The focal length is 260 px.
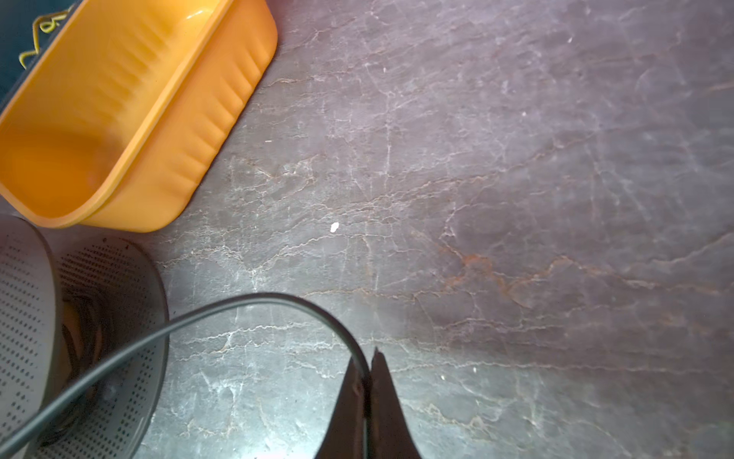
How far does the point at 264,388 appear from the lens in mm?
172

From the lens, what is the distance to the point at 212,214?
0.218 m

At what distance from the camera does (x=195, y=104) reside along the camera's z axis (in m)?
0.190

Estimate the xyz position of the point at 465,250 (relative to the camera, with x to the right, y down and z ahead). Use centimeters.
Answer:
(6.6, 1.7, 16.4)

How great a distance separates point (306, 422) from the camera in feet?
0.527

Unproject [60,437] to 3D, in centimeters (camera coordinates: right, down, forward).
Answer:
(-23.0, 15.3, 19.6)

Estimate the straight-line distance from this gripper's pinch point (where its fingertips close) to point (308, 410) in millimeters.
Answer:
96

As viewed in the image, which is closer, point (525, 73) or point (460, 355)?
point (460, 355)

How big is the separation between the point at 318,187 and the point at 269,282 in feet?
0.249

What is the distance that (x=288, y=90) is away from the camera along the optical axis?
0.763 ft

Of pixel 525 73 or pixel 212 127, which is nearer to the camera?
pixel 525 73

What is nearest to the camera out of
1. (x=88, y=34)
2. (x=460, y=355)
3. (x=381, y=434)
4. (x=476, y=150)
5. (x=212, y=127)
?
(x=381, y=434)

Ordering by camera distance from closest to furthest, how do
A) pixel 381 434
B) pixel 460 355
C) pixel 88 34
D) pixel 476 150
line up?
pixel 381 434
pixel 460 355
pixel 476 150
pixel 88 34

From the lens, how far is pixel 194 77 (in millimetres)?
181

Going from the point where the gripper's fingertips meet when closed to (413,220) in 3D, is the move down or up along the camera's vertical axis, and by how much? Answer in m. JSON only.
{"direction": "up", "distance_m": 0.052}

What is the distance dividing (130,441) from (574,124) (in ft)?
1.193

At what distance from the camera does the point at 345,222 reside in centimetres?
18.8

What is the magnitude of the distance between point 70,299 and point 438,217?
0.320m

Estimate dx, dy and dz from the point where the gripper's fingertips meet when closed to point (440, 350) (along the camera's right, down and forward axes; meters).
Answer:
(0.047, 0.020, 0.059)

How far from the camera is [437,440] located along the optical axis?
0.143 meters

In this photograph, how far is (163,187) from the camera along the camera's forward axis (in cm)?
19.4

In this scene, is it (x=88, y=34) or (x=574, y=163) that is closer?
(x=574, y=163)

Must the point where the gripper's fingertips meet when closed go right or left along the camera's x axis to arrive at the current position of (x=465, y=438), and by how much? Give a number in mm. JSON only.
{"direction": "right", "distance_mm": 57}

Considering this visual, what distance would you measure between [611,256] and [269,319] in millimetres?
215

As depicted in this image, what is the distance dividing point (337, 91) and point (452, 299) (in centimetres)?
17.8

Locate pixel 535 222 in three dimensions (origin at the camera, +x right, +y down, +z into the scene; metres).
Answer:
(0.106, 0.000, 0.158)

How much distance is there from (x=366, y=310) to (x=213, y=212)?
0.151 m
